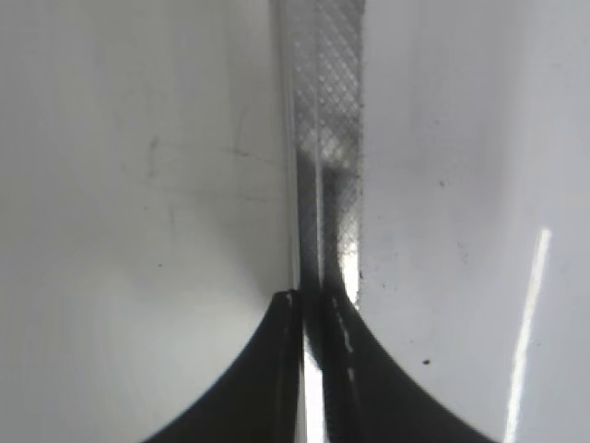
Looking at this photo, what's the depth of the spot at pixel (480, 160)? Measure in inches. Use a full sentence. The camera sees the spot at pixel (480, 160) at a depth of 5 inches.
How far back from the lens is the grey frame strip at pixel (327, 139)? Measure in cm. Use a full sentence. Relative to the camera, the grey frame strip at pixel (327, 139) sits at a depth of 11 centimetres.
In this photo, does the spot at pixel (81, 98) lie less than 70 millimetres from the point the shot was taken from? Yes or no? no
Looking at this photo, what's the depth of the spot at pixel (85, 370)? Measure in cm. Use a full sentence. The estimated depth of the spot at pixel (85, 370) from the camera is 13 centimetres.
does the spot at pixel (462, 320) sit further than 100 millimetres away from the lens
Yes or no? yes
